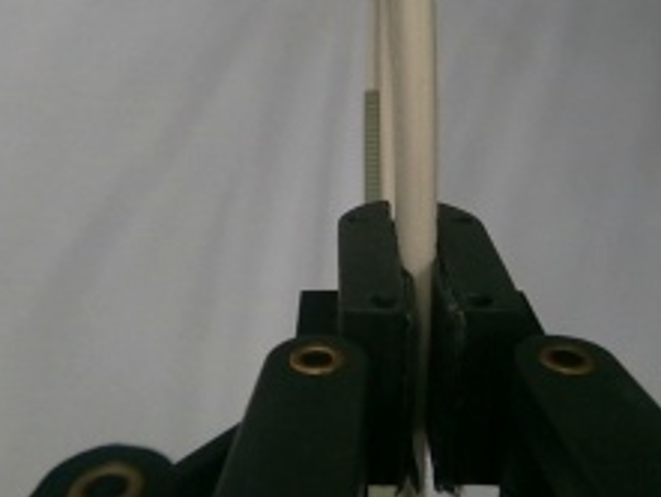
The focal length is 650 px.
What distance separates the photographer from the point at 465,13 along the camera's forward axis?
285 millimetres

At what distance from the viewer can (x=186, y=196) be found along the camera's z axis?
0.806 ft

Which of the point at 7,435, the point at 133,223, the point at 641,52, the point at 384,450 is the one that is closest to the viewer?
the point at 384,450

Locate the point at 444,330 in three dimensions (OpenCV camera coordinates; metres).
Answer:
(0.015, 0.010, 0.083)

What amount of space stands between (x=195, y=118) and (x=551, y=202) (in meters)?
0.144

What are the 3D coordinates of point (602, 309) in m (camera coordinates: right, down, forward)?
(0.093, 0.021, 0.221)

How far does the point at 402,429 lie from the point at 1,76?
26.1 centimetres

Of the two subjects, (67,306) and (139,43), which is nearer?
(67,306)

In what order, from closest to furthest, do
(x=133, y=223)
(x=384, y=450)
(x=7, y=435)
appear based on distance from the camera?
1. (x=384, y=450)
2. (x=7, y=435)
3. (x=133, y=223)

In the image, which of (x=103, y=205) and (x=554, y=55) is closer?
(x=103, y=205)

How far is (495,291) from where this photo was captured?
82mm

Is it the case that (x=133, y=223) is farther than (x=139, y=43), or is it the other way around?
(x=139, y=43)

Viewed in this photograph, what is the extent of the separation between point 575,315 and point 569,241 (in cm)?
2.9

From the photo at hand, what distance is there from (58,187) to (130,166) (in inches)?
1.10

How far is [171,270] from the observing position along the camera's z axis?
232 mm

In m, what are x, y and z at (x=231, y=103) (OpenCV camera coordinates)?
(-0.041, -0.060, 0.265)

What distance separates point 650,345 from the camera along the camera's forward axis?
0.215 metres

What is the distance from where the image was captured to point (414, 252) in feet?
0.298

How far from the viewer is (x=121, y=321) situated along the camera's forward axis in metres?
0.223

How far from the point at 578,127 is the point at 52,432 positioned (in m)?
0.220

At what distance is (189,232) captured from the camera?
0.239 m

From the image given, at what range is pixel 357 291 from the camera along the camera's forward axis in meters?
0.083
